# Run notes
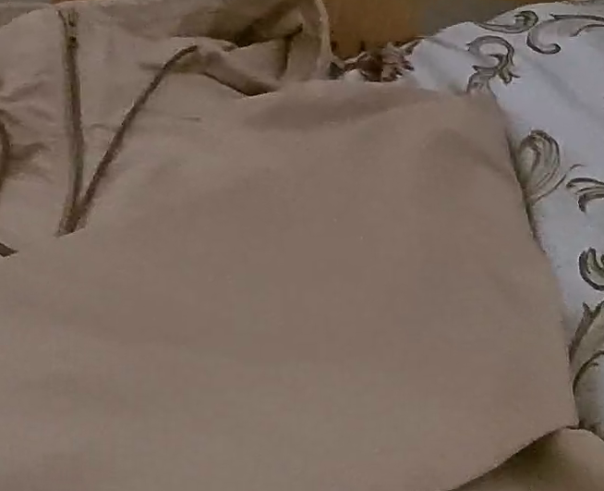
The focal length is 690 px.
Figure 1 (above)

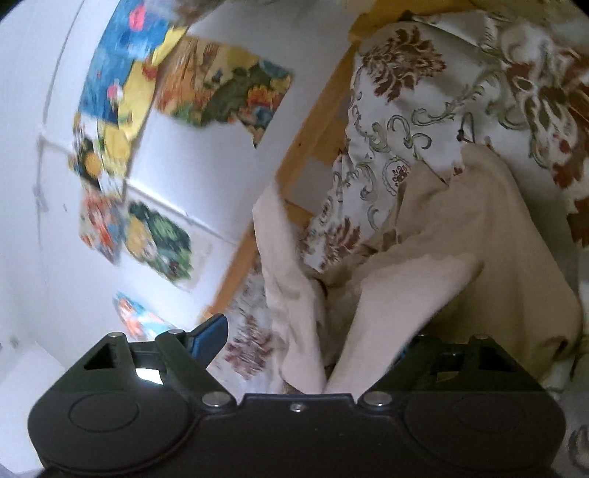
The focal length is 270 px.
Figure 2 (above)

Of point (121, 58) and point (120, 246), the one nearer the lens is point (121, 58).
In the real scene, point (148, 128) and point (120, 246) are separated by 0.49m, point to point.
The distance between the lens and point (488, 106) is 0.19m.
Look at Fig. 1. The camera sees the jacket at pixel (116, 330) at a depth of 0.31m.
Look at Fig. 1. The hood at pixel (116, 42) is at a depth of 0.44m.
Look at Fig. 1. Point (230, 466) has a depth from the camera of 0.25m.
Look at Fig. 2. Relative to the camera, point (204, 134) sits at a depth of 0.70m.
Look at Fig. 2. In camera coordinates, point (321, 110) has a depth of 0.59m.
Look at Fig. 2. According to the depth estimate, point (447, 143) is 0.26m from the camera.
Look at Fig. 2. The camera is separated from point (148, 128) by 0.70m.
